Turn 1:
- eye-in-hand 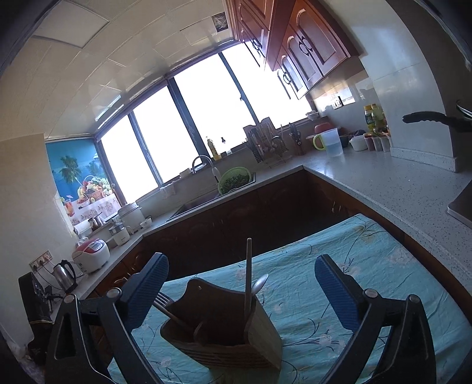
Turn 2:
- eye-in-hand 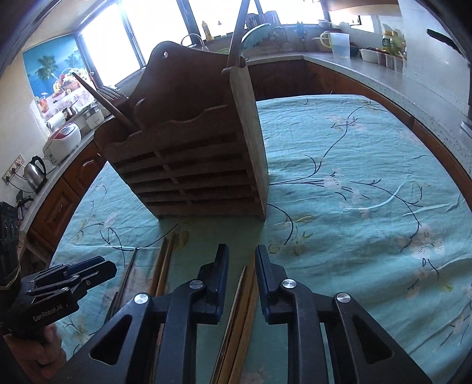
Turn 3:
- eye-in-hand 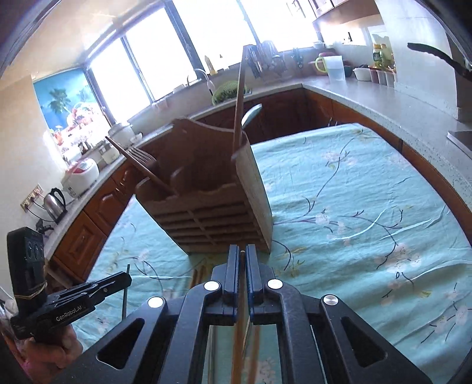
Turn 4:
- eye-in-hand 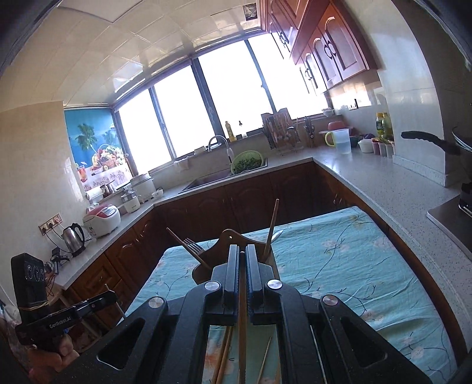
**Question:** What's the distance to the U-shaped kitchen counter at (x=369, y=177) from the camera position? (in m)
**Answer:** 0.61m

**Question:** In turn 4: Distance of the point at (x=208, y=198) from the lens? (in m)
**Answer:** 1.46m

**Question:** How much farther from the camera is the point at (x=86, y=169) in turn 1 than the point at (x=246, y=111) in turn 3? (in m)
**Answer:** 0.50m

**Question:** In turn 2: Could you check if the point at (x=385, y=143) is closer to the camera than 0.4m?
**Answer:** yes

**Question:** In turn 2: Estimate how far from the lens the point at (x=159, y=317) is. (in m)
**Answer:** 0.06m

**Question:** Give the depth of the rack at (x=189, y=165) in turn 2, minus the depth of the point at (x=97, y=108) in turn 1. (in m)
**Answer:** -1.26m

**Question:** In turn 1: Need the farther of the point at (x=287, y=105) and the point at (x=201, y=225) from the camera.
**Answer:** the point at (x=287, y=105)

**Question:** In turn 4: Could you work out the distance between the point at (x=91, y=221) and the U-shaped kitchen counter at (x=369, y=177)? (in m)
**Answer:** 1.73m

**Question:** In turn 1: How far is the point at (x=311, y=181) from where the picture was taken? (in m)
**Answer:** 1.09m

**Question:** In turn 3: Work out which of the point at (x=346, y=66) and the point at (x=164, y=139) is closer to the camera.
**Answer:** the point at (x=346, y=66)

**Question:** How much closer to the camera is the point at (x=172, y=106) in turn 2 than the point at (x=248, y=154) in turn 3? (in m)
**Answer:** 0.06m

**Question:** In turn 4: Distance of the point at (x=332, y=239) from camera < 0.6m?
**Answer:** yes

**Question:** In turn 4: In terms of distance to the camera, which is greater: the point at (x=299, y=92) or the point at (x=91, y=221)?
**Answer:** the point at (x=299, y=92)

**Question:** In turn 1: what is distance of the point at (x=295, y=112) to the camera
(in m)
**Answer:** 1.69m

